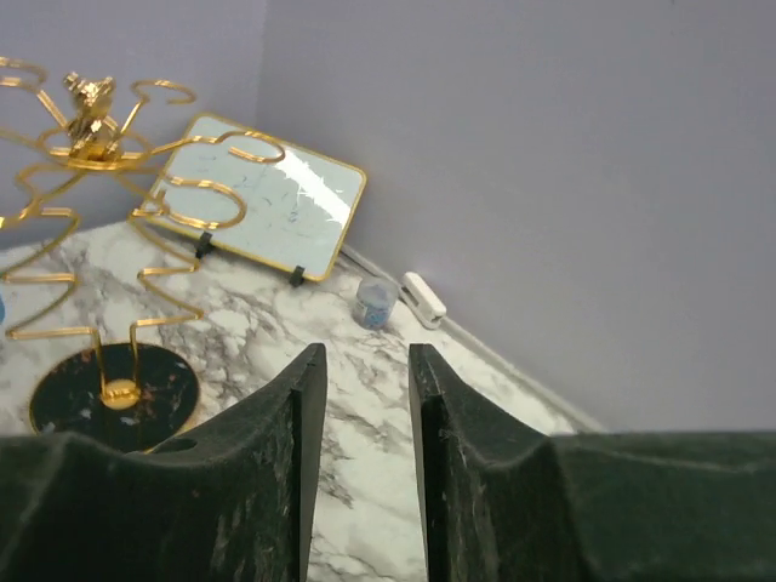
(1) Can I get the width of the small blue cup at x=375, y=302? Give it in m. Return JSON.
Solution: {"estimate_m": 0.054}
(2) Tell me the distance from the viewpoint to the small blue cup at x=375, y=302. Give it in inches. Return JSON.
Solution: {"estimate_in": 26.9}
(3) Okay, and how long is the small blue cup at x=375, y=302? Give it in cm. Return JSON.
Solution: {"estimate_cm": 7.7}
